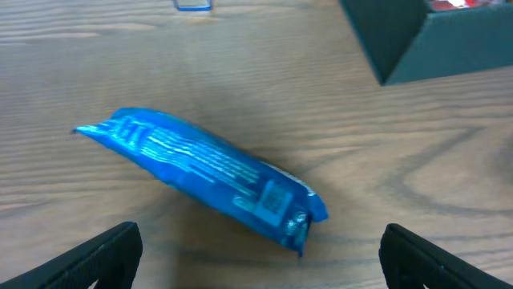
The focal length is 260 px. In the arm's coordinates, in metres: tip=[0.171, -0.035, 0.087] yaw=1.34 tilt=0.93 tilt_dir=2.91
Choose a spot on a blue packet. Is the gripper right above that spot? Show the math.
Blue packet: pixel (189, 159)
Going straight down, the gripper lands at: (256, 256)
Gap right in the picture ≈ -0.045 m
Gap up in the picture ≈ 0.057 m
Picture right, in the arm's axes = (cos(yaw), sin(yaw)) = (cos(1.34), sin(1.34)) = (0.229, 0.973)
Picture up, in the arm's axes = (-sin(yaw), cos(yaw)) = (-0.973, 0.229)
Move = gap right × picture right + gap up × picture up = -0.045 × (0.229, 0.973) + 0.057 × (-0.973, 0.229) = (-0.066, -0.031) m
New position = tip + move = (0.171, -0.035) + (-0.066, -0.031) = (0.105, -0.066) m
Distance to move = √((-0.066)² + (-0.031)²) = 0.073 m
Lined up (within 0.02 m)? 0.073 ≥ 0.02, so no
